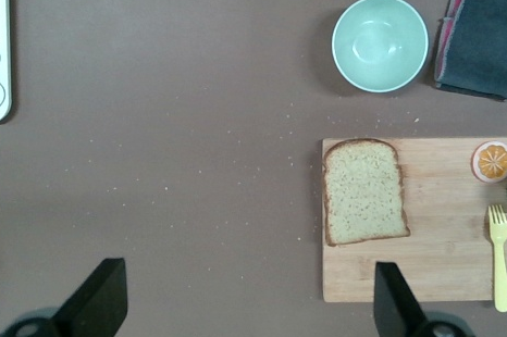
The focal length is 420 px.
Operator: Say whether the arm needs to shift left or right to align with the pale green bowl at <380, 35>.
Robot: Right
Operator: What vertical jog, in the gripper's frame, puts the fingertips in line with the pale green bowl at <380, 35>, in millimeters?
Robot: Up 123 millimeters
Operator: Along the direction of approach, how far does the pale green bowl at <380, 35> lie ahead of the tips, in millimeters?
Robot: 408 millimeters
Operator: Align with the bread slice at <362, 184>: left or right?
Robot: Right
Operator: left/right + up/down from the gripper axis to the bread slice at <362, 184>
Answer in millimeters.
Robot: Right 125 millimeters, down 79 millimeters
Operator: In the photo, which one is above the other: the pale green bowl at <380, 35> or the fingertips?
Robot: The pale green bowl at <380, 35>
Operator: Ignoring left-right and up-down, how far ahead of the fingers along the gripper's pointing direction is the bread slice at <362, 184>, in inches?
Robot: 16.1 inches
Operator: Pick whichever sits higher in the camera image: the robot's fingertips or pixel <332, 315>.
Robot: The robot's fingertips
